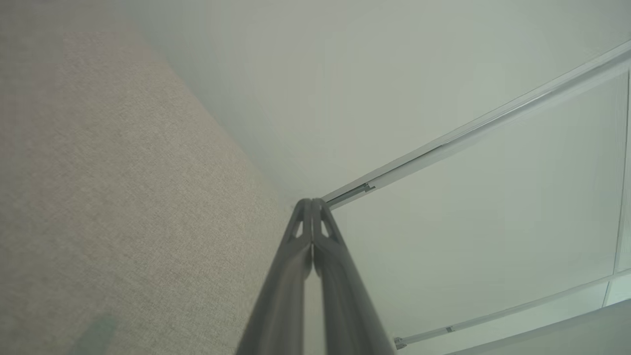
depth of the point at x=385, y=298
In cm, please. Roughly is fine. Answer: 109 cm from the camera.
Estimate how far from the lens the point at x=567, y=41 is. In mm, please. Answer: 545 mm.
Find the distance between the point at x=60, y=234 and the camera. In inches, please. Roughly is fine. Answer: The camera is 5 in from the point at x=60, y=234.
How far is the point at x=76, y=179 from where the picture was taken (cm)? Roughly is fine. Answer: I'd say 16 cm.
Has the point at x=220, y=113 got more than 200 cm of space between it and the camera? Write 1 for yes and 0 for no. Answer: 0
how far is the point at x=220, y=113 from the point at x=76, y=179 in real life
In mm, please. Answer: I get 527 mm.
